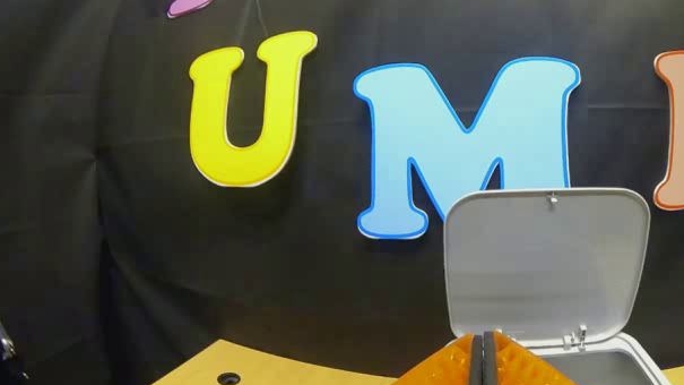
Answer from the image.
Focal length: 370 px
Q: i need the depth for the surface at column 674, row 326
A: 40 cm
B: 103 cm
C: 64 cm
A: A
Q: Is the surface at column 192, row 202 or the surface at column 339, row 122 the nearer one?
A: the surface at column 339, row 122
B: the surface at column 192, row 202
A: A
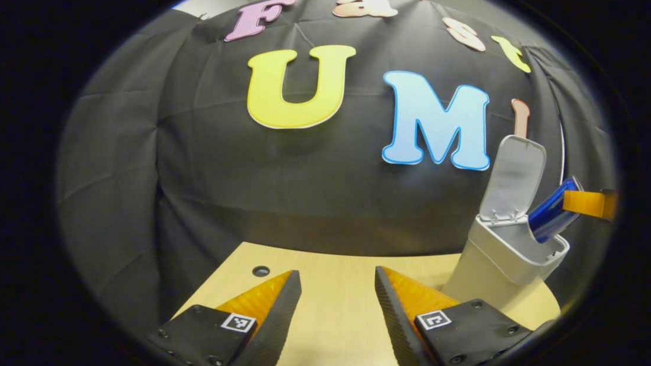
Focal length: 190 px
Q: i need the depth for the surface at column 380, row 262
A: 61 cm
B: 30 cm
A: A
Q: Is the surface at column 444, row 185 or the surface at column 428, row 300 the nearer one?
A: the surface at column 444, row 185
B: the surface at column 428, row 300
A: B
